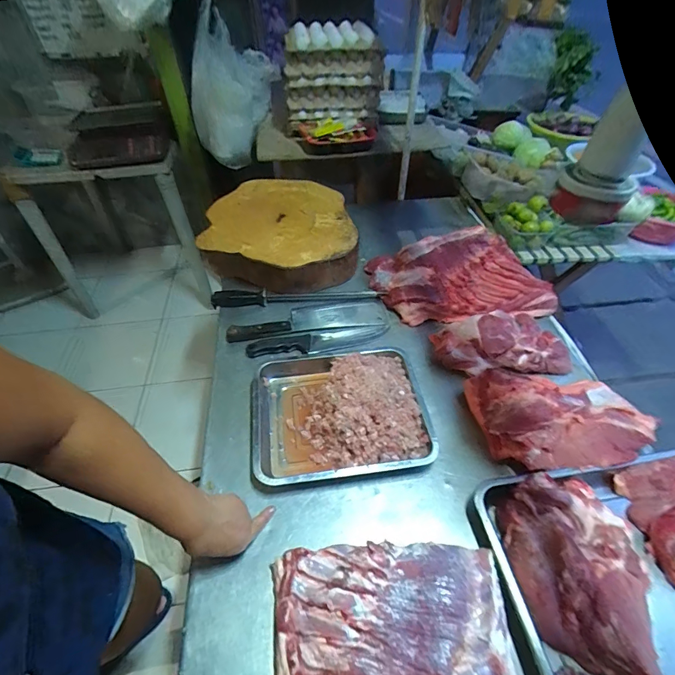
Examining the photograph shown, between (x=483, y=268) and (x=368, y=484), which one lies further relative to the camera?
(x=483, y=268)

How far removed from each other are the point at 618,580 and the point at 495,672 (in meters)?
0.201

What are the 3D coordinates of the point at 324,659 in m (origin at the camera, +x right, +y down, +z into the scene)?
(-0.016, 0.374, 0.455)

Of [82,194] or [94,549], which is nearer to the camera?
[94,549]

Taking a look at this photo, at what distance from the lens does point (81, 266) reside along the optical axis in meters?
2.113

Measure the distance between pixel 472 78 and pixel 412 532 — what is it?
1626mm

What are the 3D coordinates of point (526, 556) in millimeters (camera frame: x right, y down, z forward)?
(248, 287, 513)

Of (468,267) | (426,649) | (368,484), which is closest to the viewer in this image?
(426,649)

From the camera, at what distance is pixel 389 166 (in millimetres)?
1258

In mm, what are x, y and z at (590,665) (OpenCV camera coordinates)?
(304, 395, 471)

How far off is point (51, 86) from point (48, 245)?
665mm

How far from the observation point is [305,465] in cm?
65.9

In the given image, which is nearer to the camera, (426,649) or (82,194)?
(426,649)

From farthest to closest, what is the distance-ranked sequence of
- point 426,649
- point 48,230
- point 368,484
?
point 48,230, point 368,484, point 426,649

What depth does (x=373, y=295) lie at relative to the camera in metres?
0.955

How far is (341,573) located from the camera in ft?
1.693

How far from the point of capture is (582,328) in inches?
76.28

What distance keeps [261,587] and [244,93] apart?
124.5 cm

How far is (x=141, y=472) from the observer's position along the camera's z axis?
404mm

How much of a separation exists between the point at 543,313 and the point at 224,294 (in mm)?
741

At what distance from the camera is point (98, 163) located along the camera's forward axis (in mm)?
1359

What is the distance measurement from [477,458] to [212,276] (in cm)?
171.6

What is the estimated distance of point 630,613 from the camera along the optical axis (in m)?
0.480
